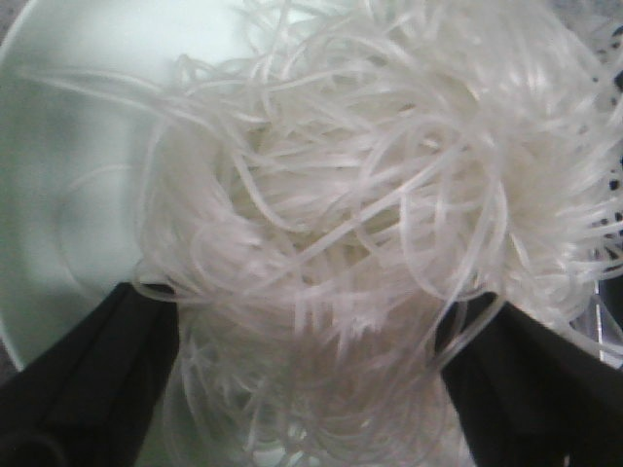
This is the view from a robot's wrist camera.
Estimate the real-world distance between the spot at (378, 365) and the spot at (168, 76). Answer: 9.7 cm.
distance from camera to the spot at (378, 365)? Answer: 10.5 cm.
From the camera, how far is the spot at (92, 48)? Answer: 12.9 cm.
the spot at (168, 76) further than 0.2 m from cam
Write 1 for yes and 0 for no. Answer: 0
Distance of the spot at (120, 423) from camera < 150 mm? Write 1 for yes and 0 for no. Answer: 1
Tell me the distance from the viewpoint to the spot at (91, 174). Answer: 12.8 cm.
